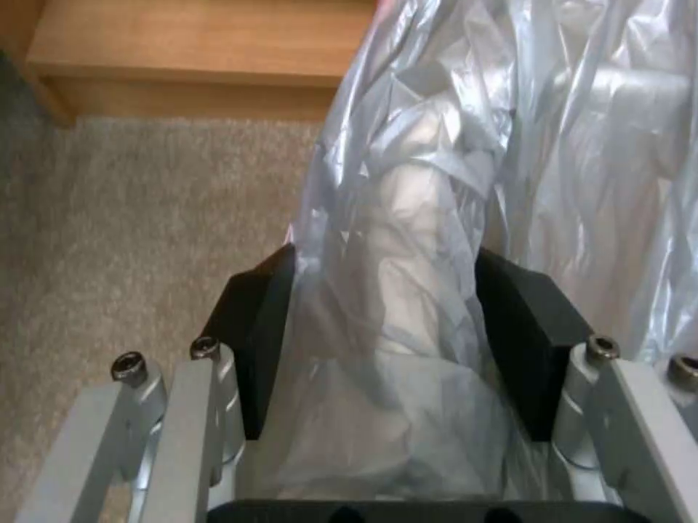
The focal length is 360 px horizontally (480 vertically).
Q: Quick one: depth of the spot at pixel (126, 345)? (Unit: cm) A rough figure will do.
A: Roughly 32 centimetres
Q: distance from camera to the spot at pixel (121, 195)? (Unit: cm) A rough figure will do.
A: Roughly 36 centimetres
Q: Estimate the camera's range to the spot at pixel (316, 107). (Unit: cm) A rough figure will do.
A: Roughly 38 centimetres
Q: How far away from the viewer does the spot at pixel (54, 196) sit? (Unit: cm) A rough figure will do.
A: Roughly 35 centimetres
